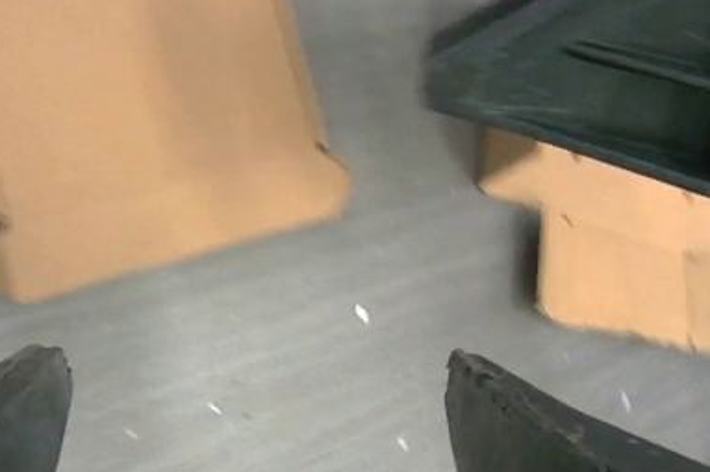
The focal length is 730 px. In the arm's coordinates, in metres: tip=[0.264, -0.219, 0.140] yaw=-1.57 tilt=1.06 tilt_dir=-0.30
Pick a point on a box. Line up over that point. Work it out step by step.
Box: pixel (132, 111)
Going straight down, the gripper lands at: (92, 362)
Gap right in the picture ~ 0.004 m
Gap up in the picture ~ 0.085 m
Picture right, in the arm's axes = (cos(yaw), sin(yaw)) = (cos(-1.57), sin(-1.57)) = (0.001, -1.000)
Picture up, in the arm's axes = (-sin(yaw), cos(yaw)) = (1.000, 0.001)
Move = gap right * picture right + gap up * picture up = 0.004 * (0.001, -1.000) + 0.085 * (1.000, 0.001) = (0.085, -0.004) m
Target = tip + move = (0.264, -0.219) + (0.085, -0.004) = (0.349, -0.223) m
Distance to move = sqrt(0.085**2 + (-0.004)**2) = 0.085 m
Lined up already (within 0.02 m)? 0.085 >= 0.02, so no
